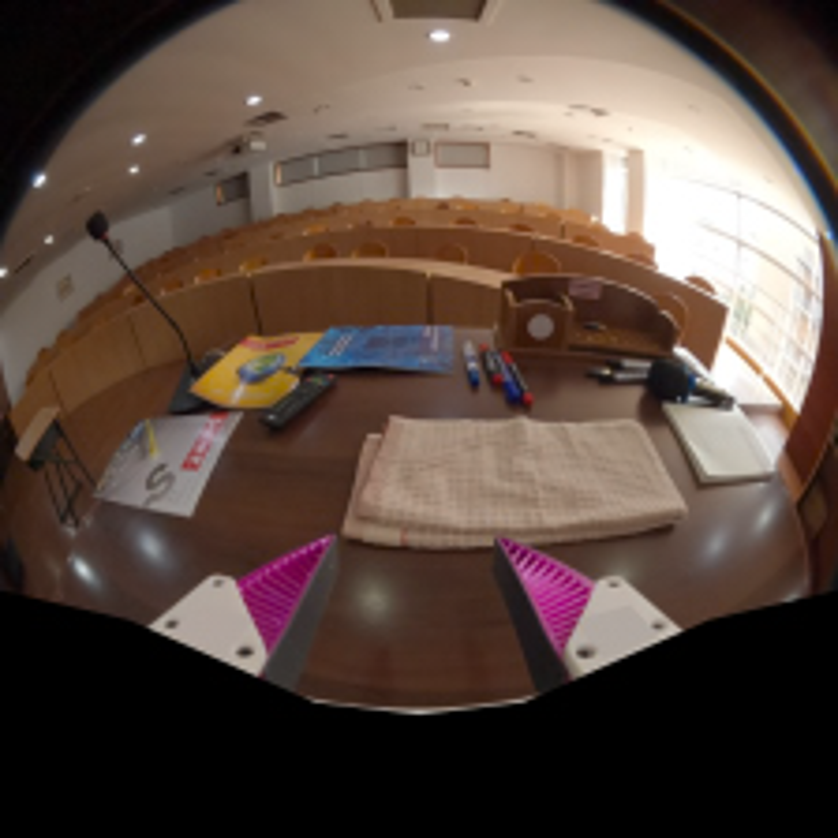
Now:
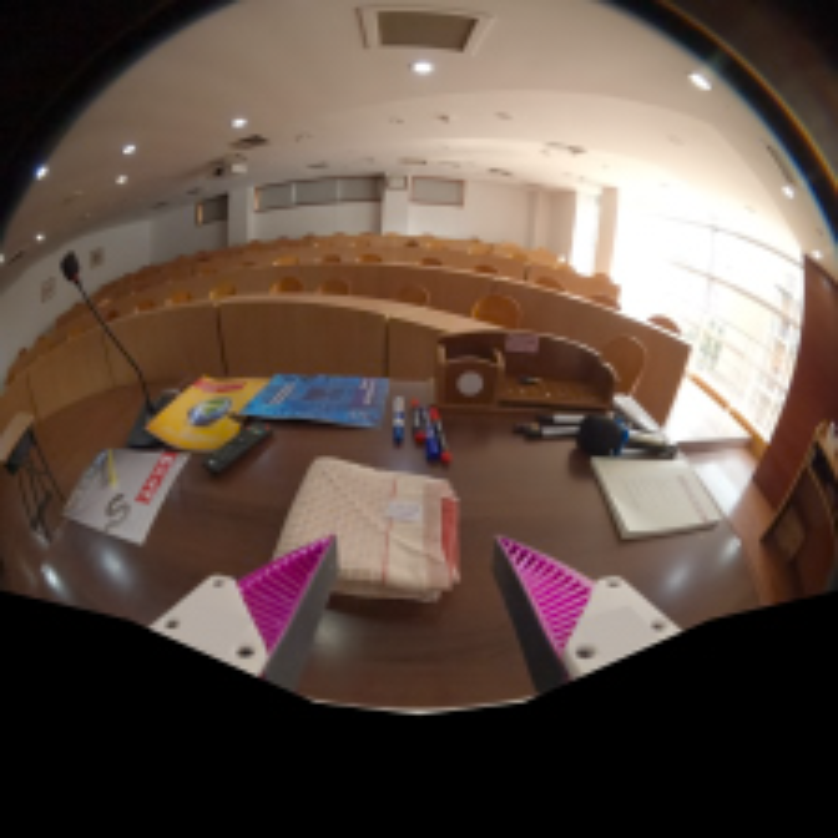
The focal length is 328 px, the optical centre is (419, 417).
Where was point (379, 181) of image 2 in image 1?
[403, 147]
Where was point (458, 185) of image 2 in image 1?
[483, 148]
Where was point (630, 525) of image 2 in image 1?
[708, 469]
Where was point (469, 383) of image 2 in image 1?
[540, 327]
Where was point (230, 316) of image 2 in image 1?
[264, 285]
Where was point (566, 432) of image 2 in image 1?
[636, 377]
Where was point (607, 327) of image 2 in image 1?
[650, 284]
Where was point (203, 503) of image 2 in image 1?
[264, 461]
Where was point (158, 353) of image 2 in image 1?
[191, 330]
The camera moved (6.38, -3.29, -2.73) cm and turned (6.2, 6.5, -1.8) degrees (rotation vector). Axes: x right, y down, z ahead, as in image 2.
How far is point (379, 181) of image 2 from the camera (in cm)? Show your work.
Match in image 1: (403, 147)
Lens distortion: too large to triangulate
Depth by eye: about 567.5 cm
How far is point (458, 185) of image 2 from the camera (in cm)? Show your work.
Match in image 1: (483, 148)
Lens distortion: too large to triangulate
Depth by eye: about 574.9 cm
